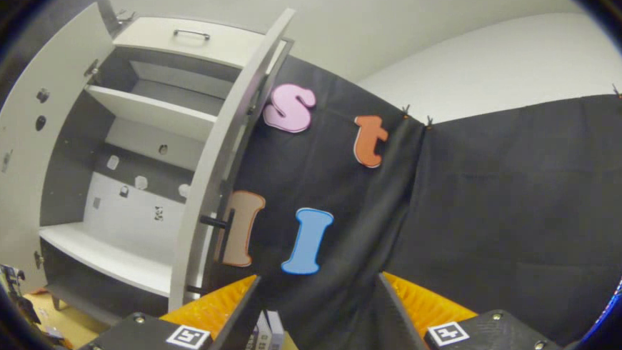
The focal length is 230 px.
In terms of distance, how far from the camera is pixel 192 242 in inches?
7.28

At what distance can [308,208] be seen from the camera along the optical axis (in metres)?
0.91

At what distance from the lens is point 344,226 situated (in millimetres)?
971

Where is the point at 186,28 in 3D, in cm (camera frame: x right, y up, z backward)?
(-34.3, 46.1, -43.9)

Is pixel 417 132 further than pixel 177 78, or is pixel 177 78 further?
pixel 417 132

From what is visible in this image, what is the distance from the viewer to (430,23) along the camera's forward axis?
1.30 meters

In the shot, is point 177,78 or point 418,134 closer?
point 177,78

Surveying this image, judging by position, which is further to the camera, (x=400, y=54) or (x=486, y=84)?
(x=400, y=54)

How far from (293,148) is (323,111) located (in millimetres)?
237

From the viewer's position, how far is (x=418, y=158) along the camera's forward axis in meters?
1.13

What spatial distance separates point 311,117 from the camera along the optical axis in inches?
37.02

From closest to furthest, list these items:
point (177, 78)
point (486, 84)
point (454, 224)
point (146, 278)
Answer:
point (146, 278), point (177, 78), point (454, 224), point (486, 84)

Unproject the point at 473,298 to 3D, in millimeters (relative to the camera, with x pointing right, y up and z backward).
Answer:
(607, -516, -579)

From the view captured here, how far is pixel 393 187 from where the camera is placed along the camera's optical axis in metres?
1.04

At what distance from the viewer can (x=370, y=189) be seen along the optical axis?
1.03 m

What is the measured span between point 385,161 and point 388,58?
5.082 feet

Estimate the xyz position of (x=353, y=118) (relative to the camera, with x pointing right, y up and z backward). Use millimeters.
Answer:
(193, 294, -1019)

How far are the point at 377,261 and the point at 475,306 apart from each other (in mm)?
529

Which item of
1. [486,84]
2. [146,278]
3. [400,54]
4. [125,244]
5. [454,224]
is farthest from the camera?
[400,54]

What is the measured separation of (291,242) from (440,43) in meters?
2.09

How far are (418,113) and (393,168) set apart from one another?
635mm

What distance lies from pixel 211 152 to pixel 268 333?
0.51m

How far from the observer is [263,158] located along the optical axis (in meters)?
0.85
